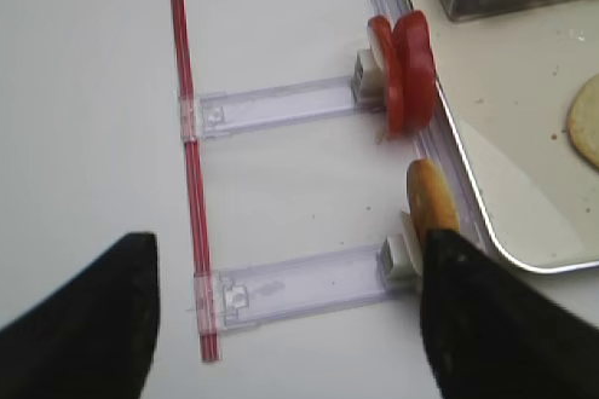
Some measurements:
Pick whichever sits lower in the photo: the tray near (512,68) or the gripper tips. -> The gripper tips.
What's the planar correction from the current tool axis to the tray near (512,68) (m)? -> Right: 0.174 m; down: 0.047 m.
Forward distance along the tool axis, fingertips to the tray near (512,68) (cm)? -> 33.6 cm.
